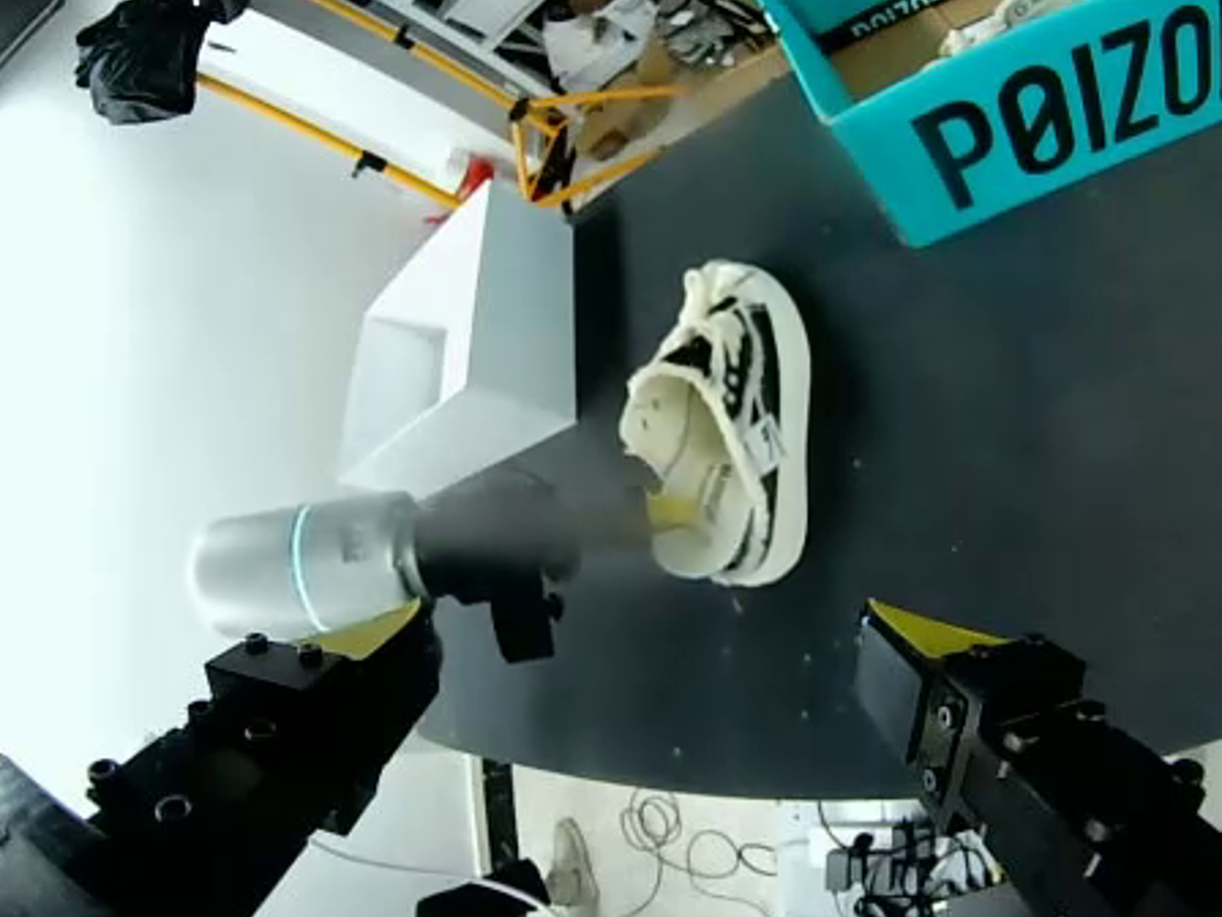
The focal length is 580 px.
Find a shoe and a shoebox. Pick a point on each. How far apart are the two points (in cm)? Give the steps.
Shoe: pixel (743, 424), depth: about 38.0 cm
Shoebox: pixel (1084, 69), depth: about 22.4 cm
Gap across the image: about 29.2 cm
Depth gap = 38.0 - 22.4 = 15.6 cm
Total distance = sqrt(gap across the image^2 + depth gap^2) = sqrt(29.2^2 + 15.6^2) = 33.1 cm
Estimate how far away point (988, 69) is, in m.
0.243
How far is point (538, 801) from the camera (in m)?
1.520
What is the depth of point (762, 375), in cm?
39.9
